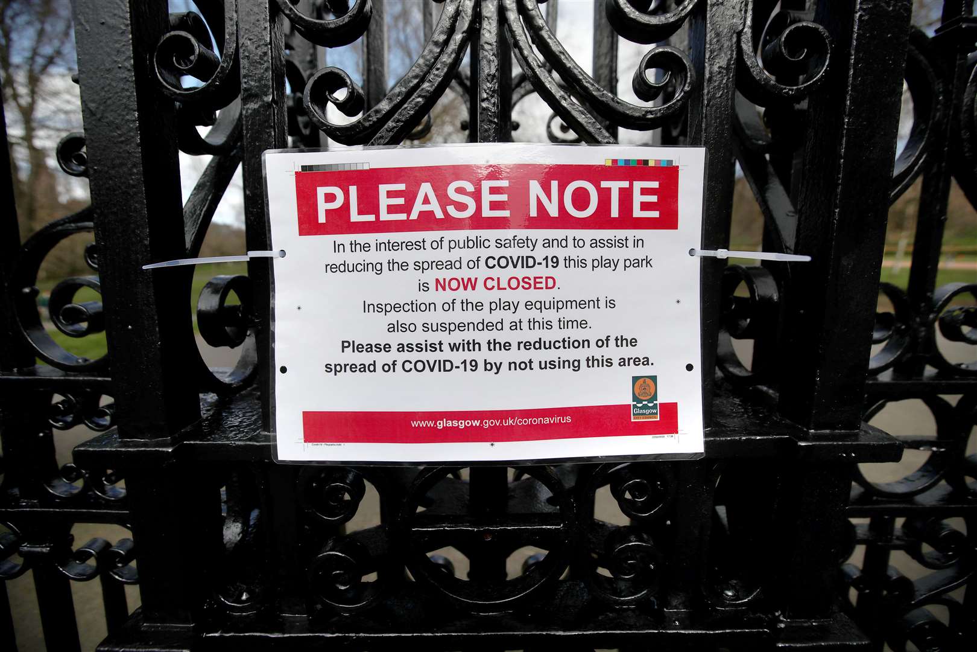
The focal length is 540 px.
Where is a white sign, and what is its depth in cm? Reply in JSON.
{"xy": [488, 304], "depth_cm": 38.1}
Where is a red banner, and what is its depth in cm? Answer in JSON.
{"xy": [485, 198], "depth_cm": 37.3}
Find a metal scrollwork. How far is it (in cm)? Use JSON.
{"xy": [486, 536], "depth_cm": 41.6}
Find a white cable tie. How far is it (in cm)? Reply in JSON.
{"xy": [216, 259], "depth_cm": 39.1}
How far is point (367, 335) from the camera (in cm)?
38.6
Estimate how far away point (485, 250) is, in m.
0.377
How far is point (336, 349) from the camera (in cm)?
38.8
